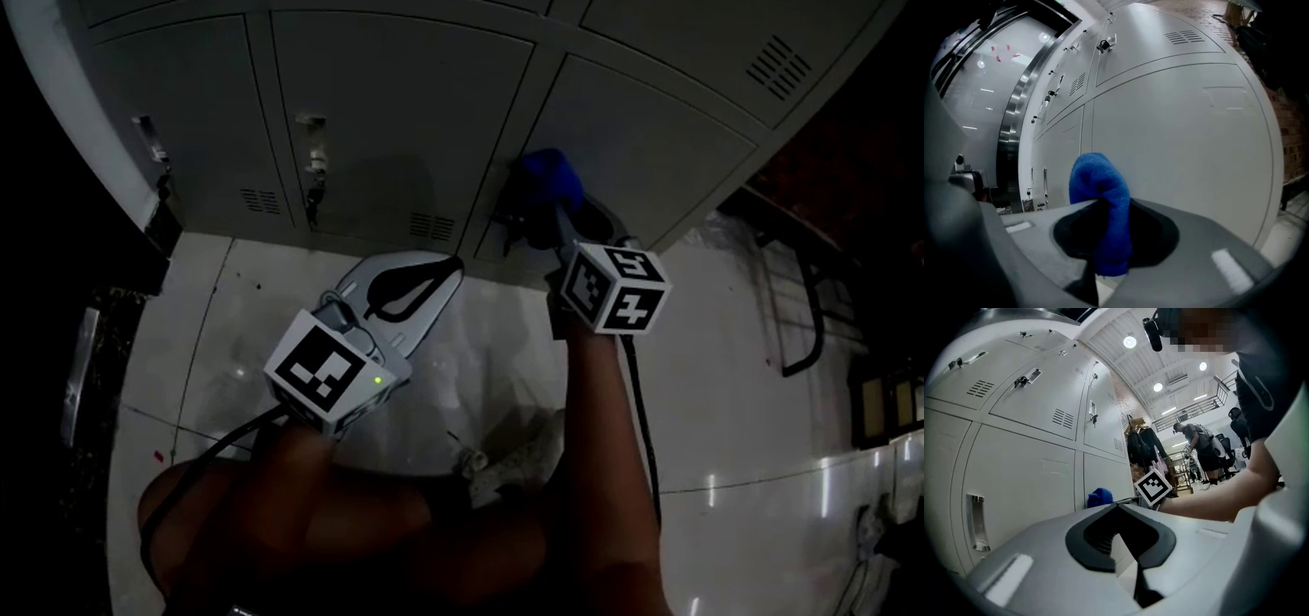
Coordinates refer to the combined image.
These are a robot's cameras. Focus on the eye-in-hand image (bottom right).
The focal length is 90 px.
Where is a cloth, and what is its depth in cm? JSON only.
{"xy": [1099, 496], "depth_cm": 24.0}
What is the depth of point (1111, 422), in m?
0.500
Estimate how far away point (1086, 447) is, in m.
0.303
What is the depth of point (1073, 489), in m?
0.223
